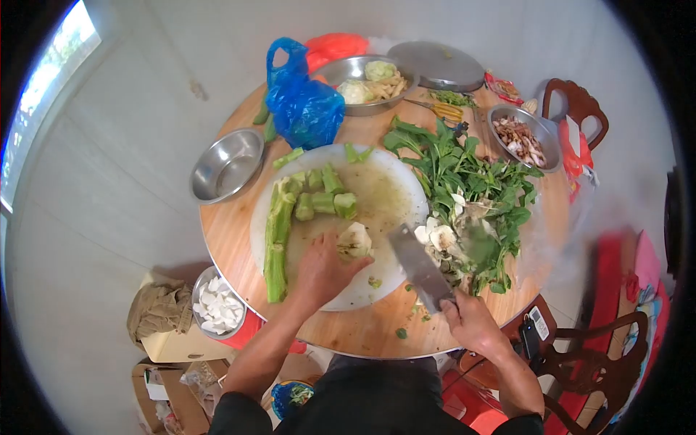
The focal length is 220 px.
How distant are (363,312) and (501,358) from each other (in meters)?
0.290

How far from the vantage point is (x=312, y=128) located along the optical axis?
52.4 cm

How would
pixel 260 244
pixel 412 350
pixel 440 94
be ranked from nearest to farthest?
pixel 412 350 → pixel 260 244 → pixel 440 94

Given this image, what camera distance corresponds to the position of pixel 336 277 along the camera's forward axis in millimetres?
333

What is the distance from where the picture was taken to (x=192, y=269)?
0.833 m

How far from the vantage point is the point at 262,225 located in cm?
51.1

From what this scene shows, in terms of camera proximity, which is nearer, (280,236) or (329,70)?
(280,236)

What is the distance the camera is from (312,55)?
2.608ft

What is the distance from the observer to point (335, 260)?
0.351 metres

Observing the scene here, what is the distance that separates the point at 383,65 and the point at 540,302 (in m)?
1.059

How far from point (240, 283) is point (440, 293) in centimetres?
44.9

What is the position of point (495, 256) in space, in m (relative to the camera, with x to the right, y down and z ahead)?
(0.347, 0.076, 0.407)

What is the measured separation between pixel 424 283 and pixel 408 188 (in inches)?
8.88

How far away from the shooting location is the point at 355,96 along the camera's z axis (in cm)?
59.6

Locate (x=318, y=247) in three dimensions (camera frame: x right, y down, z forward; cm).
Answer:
(-3.7, 4.3, 37.0)

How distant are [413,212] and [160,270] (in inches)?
40.28

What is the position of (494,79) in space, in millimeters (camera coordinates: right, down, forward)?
(665, -615, 638)

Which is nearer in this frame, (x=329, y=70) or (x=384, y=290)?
(x=384, y=290)

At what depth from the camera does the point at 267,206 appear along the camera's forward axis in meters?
0.533

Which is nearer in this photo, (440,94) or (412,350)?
(412,350)

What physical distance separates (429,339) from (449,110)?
67.4 centimetres

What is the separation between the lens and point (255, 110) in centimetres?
76.7

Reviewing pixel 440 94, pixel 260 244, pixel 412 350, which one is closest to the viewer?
pixel 412 350
